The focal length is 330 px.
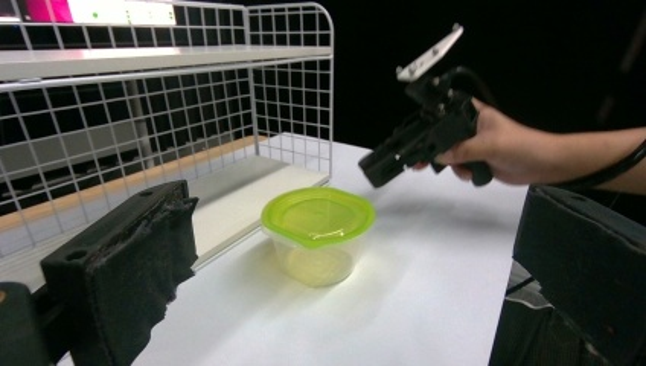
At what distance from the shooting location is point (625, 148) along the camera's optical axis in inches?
12.08

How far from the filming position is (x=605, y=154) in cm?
31.2

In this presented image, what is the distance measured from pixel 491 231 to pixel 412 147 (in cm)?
15.0

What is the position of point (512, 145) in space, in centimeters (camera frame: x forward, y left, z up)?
(33.4, -19.5, 3.7)

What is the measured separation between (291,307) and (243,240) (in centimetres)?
11.6

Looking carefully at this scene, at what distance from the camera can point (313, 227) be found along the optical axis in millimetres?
310

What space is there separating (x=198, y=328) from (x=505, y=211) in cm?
39.6

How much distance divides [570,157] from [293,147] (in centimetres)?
46.1

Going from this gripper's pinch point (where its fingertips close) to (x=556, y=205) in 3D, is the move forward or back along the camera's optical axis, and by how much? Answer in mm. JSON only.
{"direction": "back", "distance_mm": 37}

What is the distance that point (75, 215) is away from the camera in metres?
0.422

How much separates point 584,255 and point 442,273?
27.5cm

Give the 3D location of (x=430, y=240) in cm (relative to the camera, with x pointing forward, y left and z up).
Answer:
(37.9, -12.5, -6.6)

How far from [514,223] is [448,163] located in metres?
0.119

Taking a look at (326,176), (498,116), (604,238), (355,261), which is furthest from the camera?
(326,176)

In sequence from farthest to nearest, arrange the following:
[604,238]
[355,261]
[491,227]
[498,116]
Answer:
[491,227], [498,116], [355,261], [604,238]

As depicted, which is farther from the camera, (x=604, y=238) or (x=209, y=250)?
(x=209, y=250)

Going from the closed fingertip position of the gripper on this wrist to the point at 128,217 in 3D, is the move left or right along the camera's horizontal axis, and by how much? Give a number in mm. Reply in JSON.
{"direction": "left", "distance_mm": 51}

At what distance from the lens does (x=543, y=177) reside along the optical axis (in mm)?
339

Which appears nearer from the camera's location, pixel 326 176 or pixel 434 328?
pixel 434 328

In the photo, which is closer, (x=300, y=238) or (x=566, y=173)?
(x=300, y=238)

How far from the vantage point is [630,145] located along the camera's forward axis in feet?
1.004

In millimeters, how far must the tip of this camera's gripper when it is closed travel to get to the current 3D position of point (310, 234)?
170

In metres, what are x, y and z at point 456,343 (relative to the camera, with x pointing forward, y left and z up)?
(0.252, -0.104, -0.124)

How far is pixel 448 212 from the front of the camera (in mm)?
434

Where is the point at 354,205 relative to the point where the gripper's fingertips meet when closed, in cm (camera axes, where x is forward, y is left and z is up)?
(21.8, -2.2, -1.6)

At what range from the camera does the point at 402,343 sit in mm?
251

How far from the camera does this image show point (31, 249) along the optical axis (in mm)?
328
